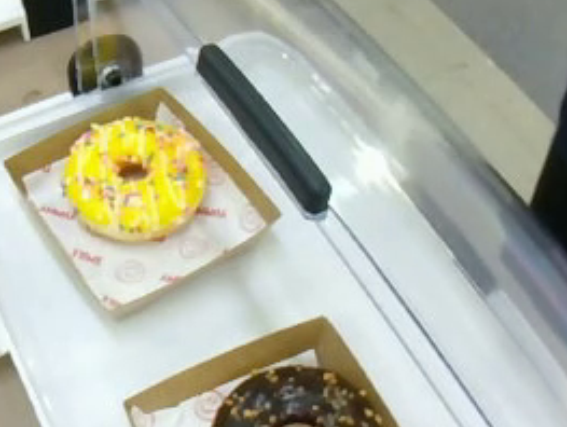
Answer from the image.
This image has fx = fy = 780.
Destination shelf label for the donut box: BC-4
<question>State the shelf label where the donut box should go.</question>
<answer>The donut box should go to shelf BC-4.</answer>
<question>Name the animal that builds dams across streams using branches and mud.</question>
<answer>The beaver</answer>
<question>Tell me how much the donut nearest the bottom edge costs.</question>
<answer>I can't tell its price from the photo.</answer>
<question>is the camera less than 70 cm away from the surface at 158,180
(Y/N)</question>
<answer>Y</answer>
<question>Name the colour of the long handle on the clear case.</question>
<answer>Black</answer>
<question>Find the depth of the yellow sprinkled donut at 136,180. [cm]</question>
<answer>about 49.7 cm</answer>
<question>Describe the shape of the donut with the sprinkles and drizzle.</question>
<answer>Ring-shaped, with a central hole</answer>
